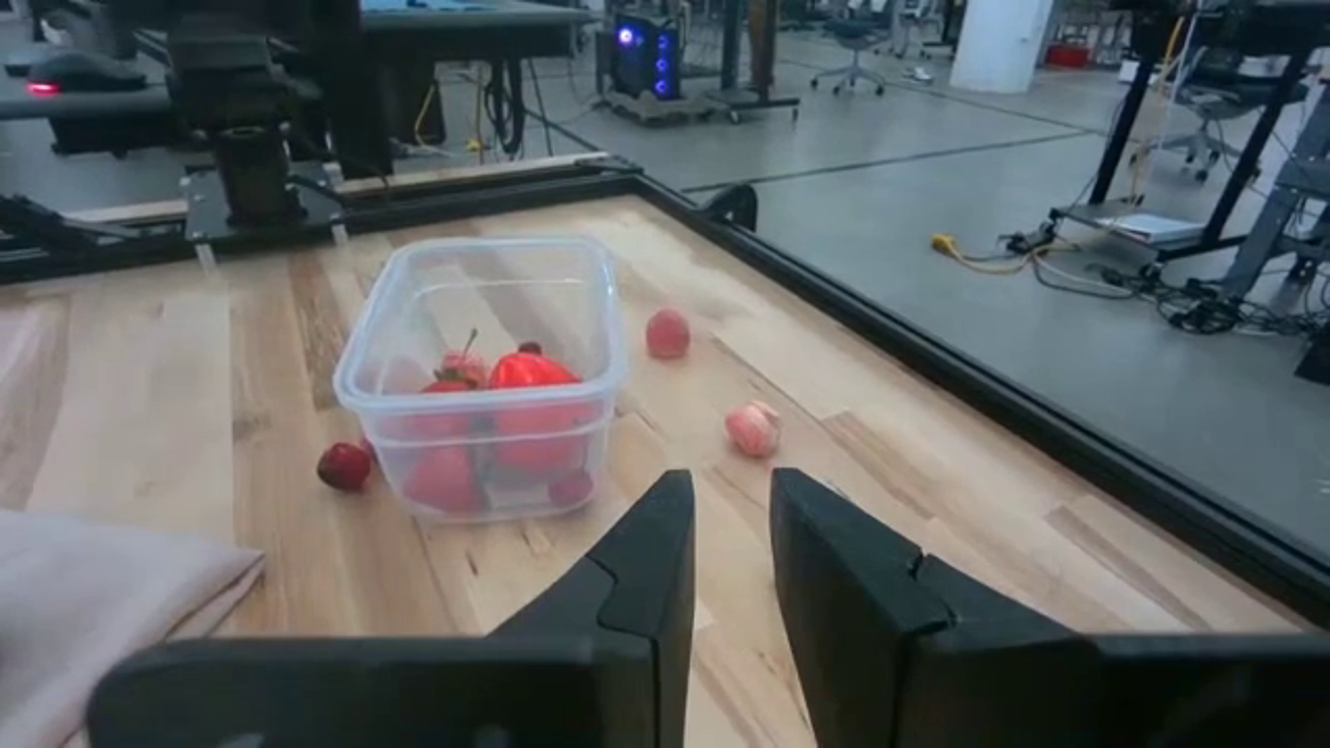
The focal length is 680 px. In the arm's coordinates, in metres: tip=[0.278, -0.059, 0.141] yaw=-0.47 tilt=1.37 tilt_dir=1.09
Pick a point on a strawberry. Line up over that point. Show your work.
Strawberry: at (441, 481)
Where the gripper would land: below the picture
Error right in the picture ≈ -0.104 m
Error up in the picture ≈ 0.147 m
Picture right, in the arm's axes = (cos(yaw), sin(yaw)) = (cos(-0.47), sin(-0.47)) = (0.892, -0.453)
Picture up, in the arm's axes = (-sin(yaw), cos(yaw)) = (0.453, 0.892)
Move = error right × picture right + error up × picture up = -0.104 × (0.892, -0.453) + 0.147 × (0.453, 0.892) = (-0.026, 0.178) m
Target = tip + move = (0.278, -0.059) + (-0.026, 0.178) = (0.252, 0.119) m
Distance to move = √((-0.026)² + 0.178²) = 0.180 m
Lined up before the move (within 0.02 m)? 0.180 ≥ 0.02, so no
